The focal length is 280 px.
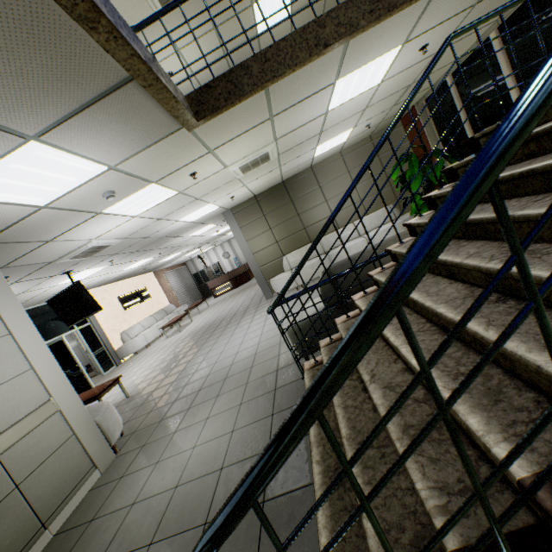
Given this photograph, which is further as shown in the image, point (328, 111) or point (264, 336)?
point (264, 336)

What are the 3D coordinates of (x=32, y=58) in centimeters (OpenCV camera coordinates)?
(-144, -129, 163)

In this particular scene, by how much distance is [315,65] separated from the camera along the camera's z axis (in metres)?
3.20

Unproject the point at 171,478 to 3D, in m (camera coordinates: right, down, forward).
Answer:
(-1.07, 2.07, 2.83)

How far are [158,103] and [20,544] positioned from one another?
4.33 metres

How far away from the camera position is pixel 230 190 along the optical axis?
682 cm

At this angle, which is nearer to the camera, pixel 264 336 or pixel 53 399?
pixel 53 399

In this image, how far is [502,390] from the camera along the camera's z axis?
117cm

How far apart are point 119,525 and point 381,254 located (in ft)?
12.5

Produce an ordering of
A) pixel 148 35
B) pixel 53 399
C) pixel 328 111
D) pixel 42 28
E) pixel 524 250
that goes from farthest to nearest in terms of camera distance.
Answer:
pixel 148 35 → pixel 328 111 → pixel 53 399 → pixel 42 28 → pixel 524 250

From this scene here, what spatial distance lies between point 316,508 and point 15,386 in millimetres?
3929

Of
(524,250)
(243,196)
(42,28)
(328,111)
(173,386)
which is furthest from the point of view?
(243,196)

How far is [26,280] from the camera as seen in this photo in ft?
19.6

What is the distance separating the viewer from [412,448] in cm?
71

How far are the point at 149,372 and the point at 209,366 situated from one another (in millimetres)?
3007

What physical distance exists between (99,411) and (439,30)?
7.27 m

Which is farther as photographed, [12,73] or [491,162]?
[12,73]

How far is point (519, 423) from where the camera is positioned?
3.32 feet

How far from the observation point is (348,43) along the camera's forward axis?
3104mm

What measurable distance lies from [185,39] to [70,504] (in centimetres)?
874

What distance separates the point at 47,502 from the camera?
2934 millimetres

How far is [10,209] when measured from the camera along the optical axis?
304 centimetres

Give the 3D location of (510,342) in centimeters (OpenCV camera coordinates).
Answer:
(98, 28, 116)
